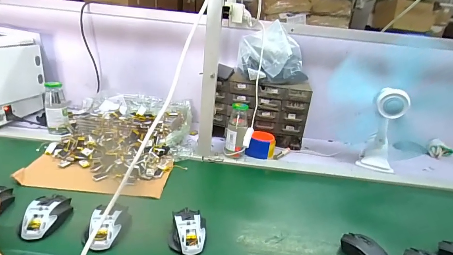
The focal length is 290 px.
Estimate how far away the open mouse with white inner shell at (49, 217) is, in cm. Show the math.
Endpoints: (62, 195), (24, 240)
Physical size ≈ 12.0 cm
Size in the image = √((62 - 24)² + (240 - 195)²) = 59 px
Distance = focal length · physical size / size in the image = 290 · 12.0 / 59 = 59.0 cm
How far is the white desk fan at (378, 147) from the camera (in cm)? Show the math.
Endpoints: (394, 88), (373, 170)
Physical size ≈ 27.3 cm
Size in the image = √((394 - 373)² + (170 - 88)²) = 85 px
Distance = focal length · physical size / size in the image = 290 · 27.3 / 85 = 93.1 cm
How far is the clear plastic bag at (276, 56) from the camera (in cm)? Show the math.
Endpoints: (237, 54), (301, 54)
Physical size ≈ 20.8 cm
Size in the image = 301 - 237 = 64 px
Distance = focal length · physical size / size in the image = 290 · 20.8 / 64 = 94.2 cm
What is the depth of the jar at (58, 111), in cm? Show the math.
Endpoints: (55, 81), (57, 134)
Physical size ≈ 17.0 cm
Size in the image = √((57 - 55)² + (134 - 81)²) = 53 px
Distance = focal length · physical size / size in the image = 290 · 17.0 / 53 = 93.0 cm
